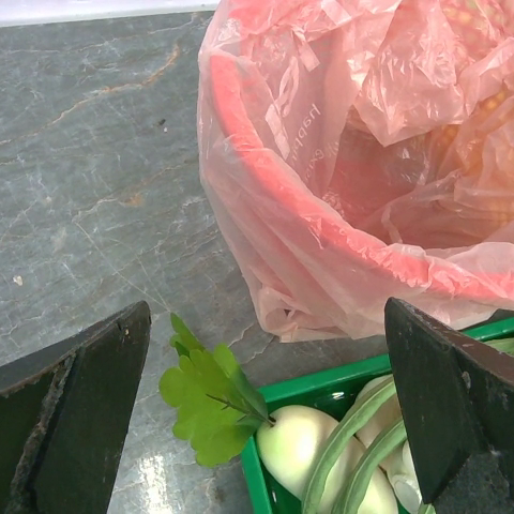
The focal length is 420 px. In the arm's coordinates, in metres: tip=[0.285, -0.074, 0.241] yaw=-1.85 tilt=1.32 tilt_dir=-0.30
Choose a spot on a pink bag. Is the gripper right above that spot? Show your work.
Pink bag: at (405, 149)
Spot straight below the gripper: (247, 383)
Gap right in the picture ≈ 0.125 m
Gap up in the picture ≈ 0.182 m
Picture right, in the arm's axes = (cos(yaw), sin(yaw)) = (cos(-1.85), sin(-1.85)) = (-0.276, -0.961)
Picture up, in the arm's axes = (-sin(yaw), cos(yaw)) = (0.961, -0.276)
Move = gap right × picture right + gap up × picture up = 0.125 × (-0.276, -0.961) + 0.182 × (0.961, -0.276) = (0.140, -0.170) m
Goal = tip + move = (0.285, -0.074) + (0.140, -0.170) = (0.425, -0.244) m
Length of the move = √(0.140² + (-0.170)²) = 0.220 m
Lined up (within 0.02 m)? 0.220 ≥ 0.02, so no
